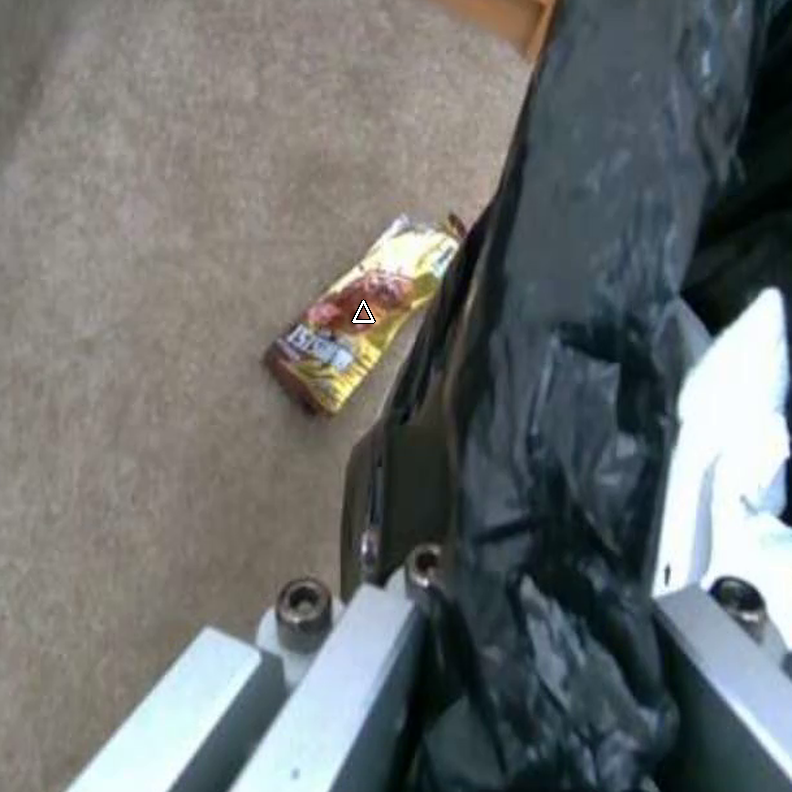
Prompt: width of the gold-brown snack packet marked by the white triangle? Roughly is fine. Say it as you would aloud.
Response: Seven centimetres.

